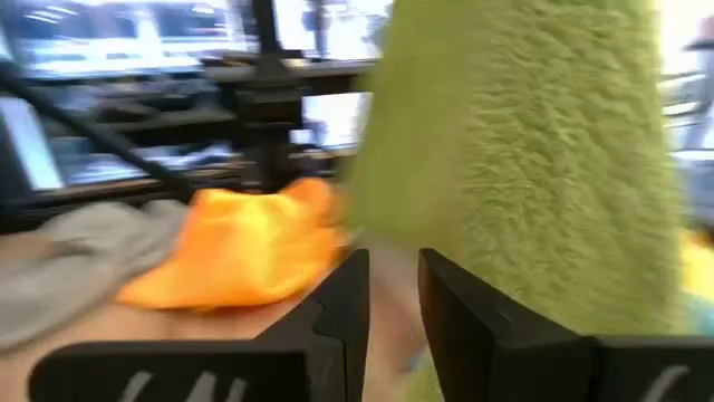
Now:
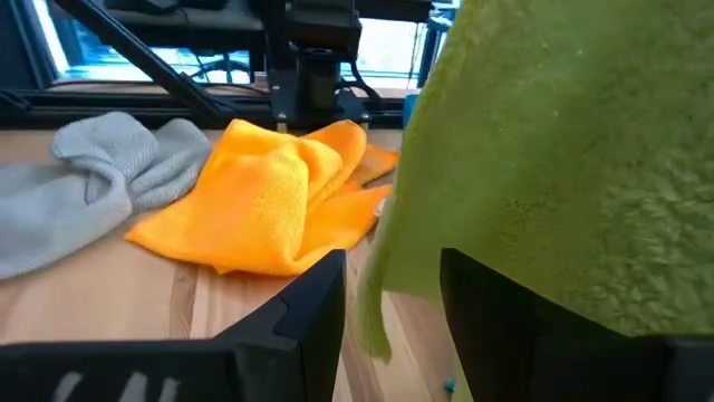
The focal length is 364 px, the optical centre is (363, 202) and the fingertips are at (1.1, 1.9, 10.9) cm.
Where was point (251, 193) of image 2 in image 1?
[227, 244]
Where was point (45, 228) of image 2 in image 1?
[47, 299]
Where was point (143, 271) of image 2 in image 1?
[135, 324]
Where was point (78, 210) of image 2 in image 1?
[76, 281]
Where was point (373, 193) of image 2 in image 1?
[333, 229]
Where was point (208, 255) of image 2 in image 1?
[192, 298]
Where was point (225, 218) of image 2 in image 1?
[206, 267]
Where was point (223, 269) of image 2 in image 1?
[208, 308]
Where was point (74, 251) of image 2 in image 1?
[70, 317]
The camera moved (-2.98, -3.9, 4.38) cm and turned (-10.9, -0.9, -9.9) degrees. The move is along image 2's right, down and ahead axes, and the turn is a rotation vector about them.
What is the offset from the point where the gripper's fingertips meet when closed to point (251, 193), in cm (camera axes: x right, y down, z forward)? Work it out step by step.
Same point in image 1: (227, 244)
Lens distortion: small
Without the rotation = (227, 244) rotated by (10.9, 0.9, 9.9) degrees = (234, 151)
Parallax in y = 151 - 193 = -42 px
Pixels from centre = 151 - 202 = -51 px
Depth = (focal length × move down - pixels from centre × move ahead) / parallax = (364 × (-3.9) - (-51) × 4.38) / (-42) = (-1419.6 - (-223.38)) / (-42) = -1196.22 / (-42) = 28.5 cm
Right of the camera = (x - centre x) × depth / focal length = (251 - 363) × 28.5 / 364 = -8.8 cm
Down from the camera = (y - centre y) × depth / focal length = (193 - 202) × 28.5 / 364 = -0.7 cm
Offset = (right, down, depth) - fingertips = (-8.8, -0.7, 28.5) - (1.1, 1.9, 10.9) = (-9.9, -2.6, 17.6) cm
If I closed now, would that point be between the fingertips? no
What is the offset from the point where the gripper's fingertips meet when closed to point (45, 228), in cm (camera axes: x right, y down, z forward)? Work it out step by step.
Same point in image 1: (47, 299)
Lens distortion: small
Without the rotation = (47, 299) rotated by (10.9, 0.9, 9.9) degrees = (57, 174)
Parallax in y = 174 - 228 = -54 px
Pixels from centre = 174 - 202 = -28 px
Depth = (focal length × move down - pixels from centre × move ahead) / parallax = (364 × (-3.9) - (-28) × 4.38) / (-54) = (-1419.6 - (-122.64)) / (-54) = -1296.96 / (-54) = 24.0 cm
Right of the camera ≈ -21.3 cm
Down from the camera ≈ 1.7 cm
Offset = (right, down, depth) - fingertips = (-21.3, 1.7, 24.0) - (1.1, 1.9, 10.9) = (-22.4, -0.2, 13.1) cm
If I closed now, would that point be between the fingertips? no
